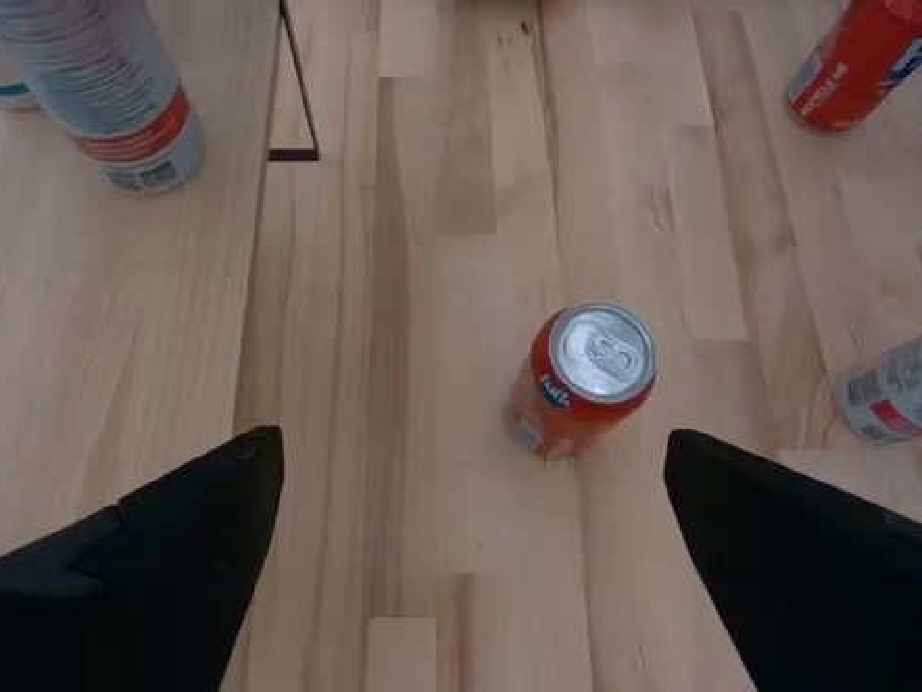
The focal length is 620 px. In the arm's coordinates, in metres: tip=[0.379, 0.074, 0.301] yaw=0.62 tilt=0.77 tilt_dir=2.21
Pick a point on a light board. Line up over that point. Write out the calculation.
Light board: pixel (0, 346)
Spot straight below the gripper: (452, 585)
Offset right in the image ≈ -0.209 m
Offset up in the image ≈ 0.091 m
Image right, in the arm's axes = (cos(yaw), sin(yaw)) = (cos(0.62), sin(0.62)) = (0.814, 0.581)
Image up, in the arm's axes = (-sin(yaw), cos(yaw)) = (-0.581, 0.814)
Move = offset right × image right + offset up × image up = -0.209 × (0.814, 0.581) + 0.091 × (-0.581, 0.814) = (-0.223, -0.047) m
Goal = tip + move = (0.379, 0.074) + (-0.223, -0.047) = (0.156, 0.027) m
Length of the move = √((-0.223)² + (-0.047)²) = 0.228 m
Lined up already (within 0.02 m)? 0.228 ≥ 0.02, so no
